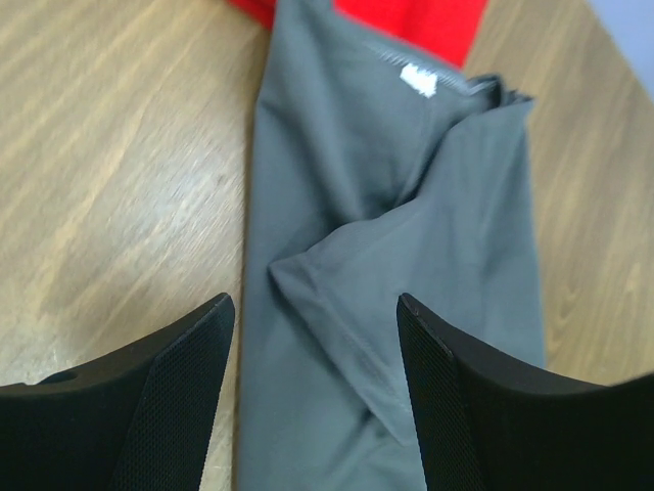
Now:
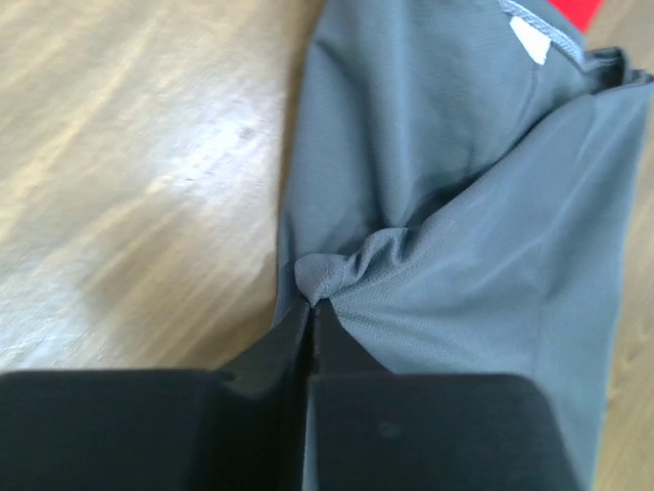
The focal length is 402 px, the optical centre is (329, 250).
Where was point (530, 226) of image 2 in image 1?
[452, 217]
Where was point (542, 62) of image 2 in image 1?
[432, 94]
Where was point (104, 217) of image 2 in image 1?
[124, 256]
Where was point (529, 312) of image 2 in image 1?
[465, 285]
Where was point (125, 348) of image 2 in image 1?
hidden
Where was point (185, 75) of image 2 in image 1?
[169, 143]
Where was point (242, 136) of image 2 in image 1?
[218, 182]
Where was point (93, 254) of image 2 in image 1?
[119, 284]
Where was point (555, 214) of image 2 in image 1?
[471, 205]
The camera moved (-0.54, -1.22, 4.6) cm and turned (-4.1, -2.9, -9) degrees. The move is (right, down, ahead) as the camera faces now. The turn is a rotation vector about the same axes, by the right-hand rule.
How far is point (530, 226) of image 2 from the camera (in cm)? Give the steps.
In image 1: (452, 217)
Lens distortion: small
Without the rotation = (452, 217) rotated by (4.1, 2.9, 9) degrees = (482, 209)
Parallax in x = 482 - 530 = -48 px
Pixels from centre = 482 - 329 = 153 px
Depth = (focal length * move right - pixels from centre * move ahead) / parallax = (402 * (-0.54) - 153 * 4.6) / (-48) = (-217.08 - 703.8) / (-48) = -920.88 / (-48) = 19.2 cm
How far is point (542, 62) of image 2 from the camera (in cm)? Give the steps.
In image 1: (432, 94)
Lens distortion: small
Without the rotation = (432, 94) rotated by (4.1, 2.9, 9) degrees = (484, 78)
Parallax in x = 484 - 542 = -58 px
Pixels from centre = 484 - 329 = 155 px
Depth = (focal length * move right - pixels from centre * move ahead) / parallax = (402 * (-0.54) - 155 * 4.6) / (-58) = (-217.08 - 713) / (-58) = -930.08 / (-58) = 16.0 cm
